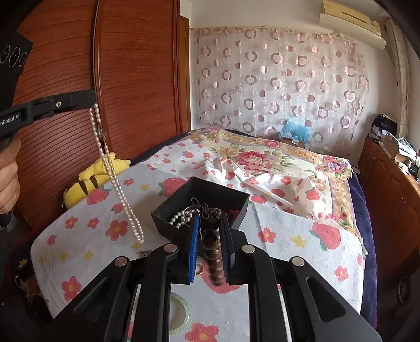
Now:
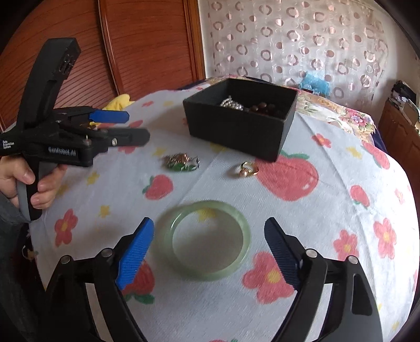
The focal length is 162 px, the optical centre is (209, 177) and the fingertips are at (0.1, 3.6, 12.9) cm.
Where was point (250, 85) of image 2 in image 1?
[210, 187]
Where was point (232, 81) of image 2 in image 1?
[195, 182]
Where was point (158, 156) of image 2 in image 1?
[135, 249]
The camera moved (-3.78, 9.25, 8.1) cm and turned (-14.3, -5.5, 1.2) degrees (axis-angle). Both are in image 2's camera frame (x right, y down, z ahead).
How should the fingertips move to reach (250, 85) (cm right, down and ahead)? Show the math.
Same point in image 1: (210, 187)
Lens distortion: too large to triangulate
Depth by eye: about 23.7 cm
Right of the camera: about 7.0 cm
Down from the camera: about -15.7 cm
Offset = (right, down, depth) - fingertips = (7.0, -15.7, 23.7) - (0.1, 3.6, 12.9) = (6.9, -19.3, 10.8) cm
Between the fingers? no
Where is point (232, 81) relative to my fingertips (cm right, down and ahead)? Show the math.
Same point in image 1: (195, 182)
Lens distortion: too large to triangulate
Depth by eye: about 25.1 cm
Right of the camera: about 4.2 cm
Down from the camera: about -17.0 cm
Offset = (right, down, depth) - fingertips = (4.2, -17.0, 25.1) - (0.1, 3.6, 12.9) = (4.1, -20.6, 12.2) cm
Between the fingers? no
